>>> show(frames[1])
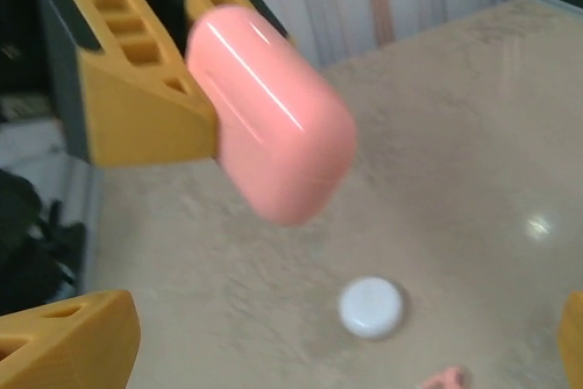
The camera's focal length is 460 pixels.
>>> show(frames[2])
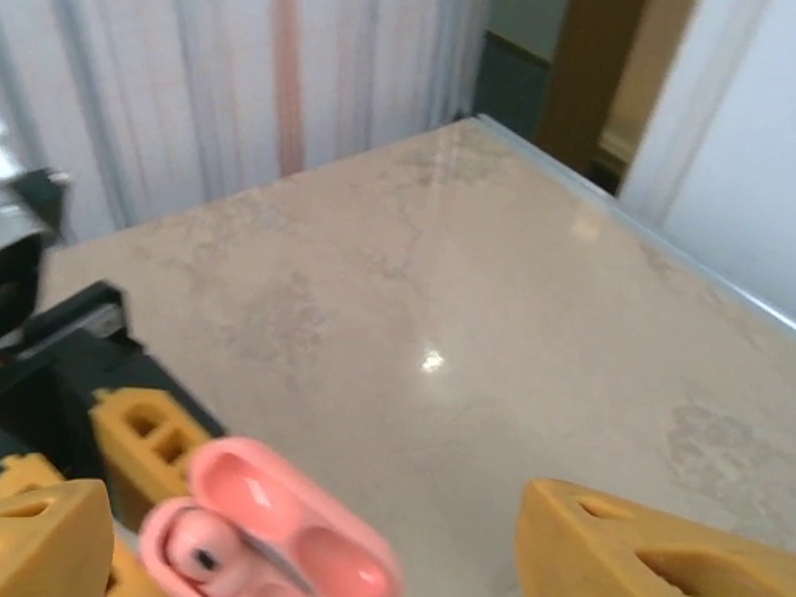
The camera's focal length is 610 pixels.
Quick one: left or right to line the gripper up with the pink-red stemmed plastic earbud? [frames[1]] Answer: Right
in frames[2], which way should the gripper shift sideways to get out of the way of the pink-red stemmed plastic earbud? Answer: Right
